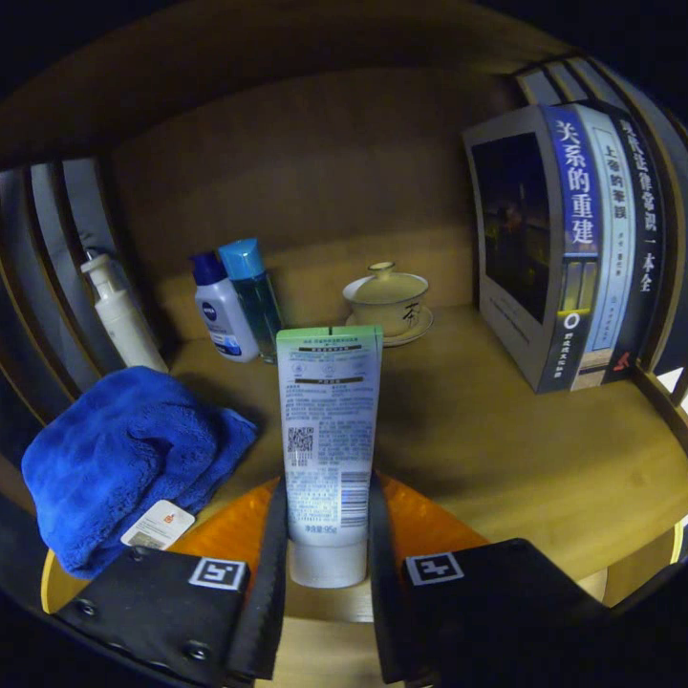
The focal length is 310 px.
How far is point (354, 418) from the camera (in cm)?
11.6
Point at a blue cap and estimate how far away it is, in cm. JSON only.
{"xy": [240, 254], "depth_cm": 26.4}
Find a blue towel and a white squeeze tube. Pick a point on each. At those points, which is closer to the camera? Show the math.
Blue towel: pixel (139, 447), depth ≈ 14.6 cm
White squeeze tube: pixel (330, 356), depth ≈ 11.5 cm
Comparison: 11.5 < 14.6
Closer to the camera: white squeeze tube
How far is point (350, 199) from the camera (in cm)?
31.7
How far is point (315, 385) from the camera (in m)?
0.116
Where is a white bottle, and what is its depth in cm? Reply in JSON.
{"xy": [224, 318], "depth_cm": 31.4}
